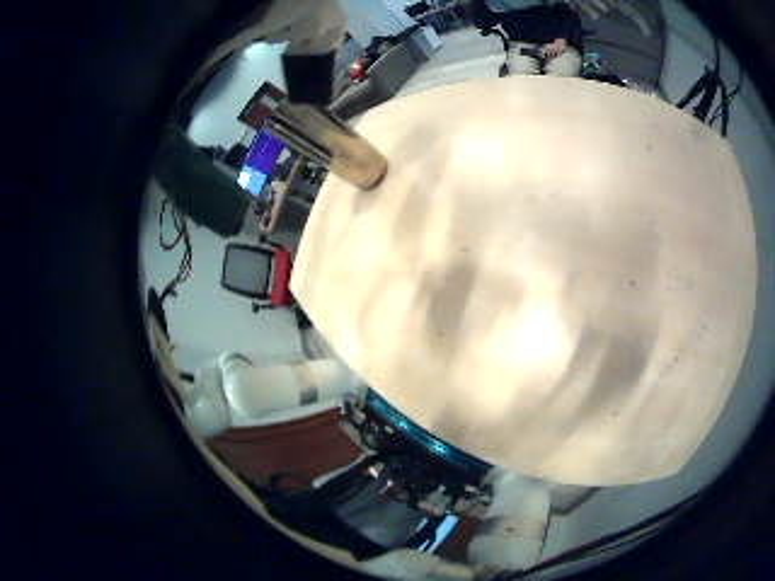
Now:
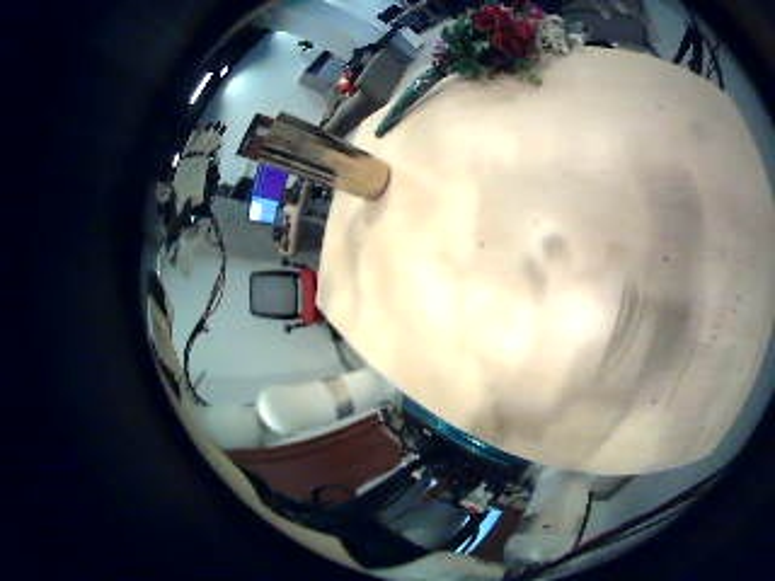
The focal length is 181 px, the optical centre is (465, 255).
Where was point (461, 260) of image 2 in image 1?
[443, 263]
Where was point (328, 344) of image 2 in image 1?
[292, 330]
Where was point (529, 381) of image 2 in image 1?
[494, 386]
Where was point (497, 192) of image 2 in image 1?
[487, 204]
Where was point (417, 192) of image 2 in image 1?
[410, 191]
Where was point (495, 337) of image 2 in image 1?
[466, 341]
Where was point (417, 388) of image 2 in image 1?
[383, 384]
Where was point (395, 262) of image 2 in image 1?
[378, 256]
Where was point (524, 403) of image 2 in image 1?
[487, 407]
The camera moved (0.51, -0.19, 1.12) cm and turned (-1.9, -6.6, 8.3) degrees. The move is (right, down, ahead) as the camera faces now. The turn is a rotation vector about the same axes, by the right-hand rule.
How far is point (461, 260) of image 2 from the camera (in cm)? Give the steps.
Same point in image 1: (443, 263)
Lens distortion: small
Corrected for the turn = (443, 263) rotated by (1.9, 6.6, -8.3) degrees = (465, 259)
Disparity in x = 465 - 461 = 4 px, too small to triangulate
Depth by eye ~ 26.8 cm
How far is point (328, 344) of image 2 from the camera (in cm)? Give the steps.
Same point in image 1: (292, 330)
Lens distortion: too large to triangulate
Depth by eye ~ 163.6 cm
